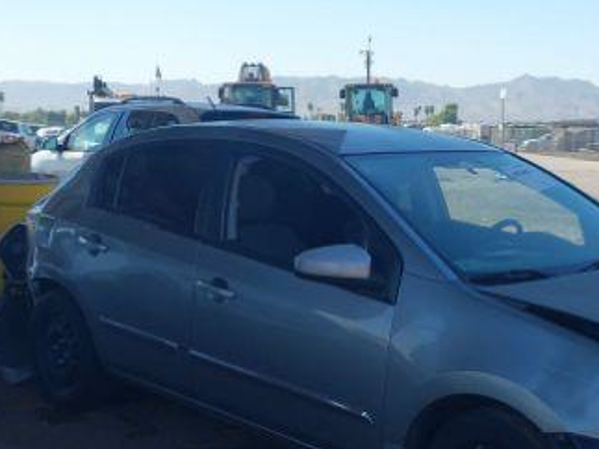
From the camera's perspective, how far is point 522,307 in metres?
3.26

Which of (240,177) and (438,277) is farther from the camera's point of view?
(240,177)

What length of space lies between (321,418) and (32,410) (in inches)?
95.1

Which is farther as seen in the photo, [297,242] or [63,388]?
[63,388]

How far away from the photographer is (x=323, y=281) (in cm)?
386

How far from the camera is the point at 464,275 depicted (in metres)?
3.54

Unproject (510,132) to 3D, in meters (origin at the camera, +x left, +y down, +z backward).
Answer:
(-14.84, -6.47, -62.27)

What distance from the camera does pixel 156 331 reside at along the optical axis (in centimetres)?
475

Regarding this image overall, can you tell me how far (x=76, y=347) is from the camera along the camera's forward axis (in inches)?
212

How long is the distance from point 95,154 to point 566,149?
56.4 metres

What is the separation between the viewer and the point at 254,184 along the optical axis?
175 inches

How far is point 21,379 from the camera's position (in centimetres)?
597

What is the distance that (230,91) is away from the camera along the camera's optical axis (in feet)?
83.6

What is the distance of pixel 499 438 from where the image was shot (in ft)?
10.4

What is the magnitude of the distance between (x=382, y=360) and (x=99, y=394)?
2408 millimetres

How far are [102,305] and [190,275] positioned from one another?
2.78 ft

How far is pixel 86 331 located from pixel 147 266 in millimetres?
773

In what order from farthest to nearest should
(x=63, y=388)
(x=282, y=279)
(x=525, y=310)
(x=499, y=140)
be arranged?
(x=499, y=140), (x=63, y=388), (x=282, y=279), (x=525, y=310)

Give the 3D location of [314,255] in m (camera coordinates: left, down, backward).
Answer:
(-0.06, 0.12, -3.64)

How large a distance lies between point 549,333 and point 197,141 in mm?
2382

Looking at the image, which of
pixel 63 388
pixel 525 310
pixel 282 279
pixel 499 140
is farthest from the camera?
pixel 499 140

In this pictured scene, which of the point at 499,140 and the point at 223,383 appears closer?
the point at 223,383

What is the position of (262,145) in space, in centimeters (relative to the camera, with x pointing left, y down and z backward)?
(17, -38, -444)
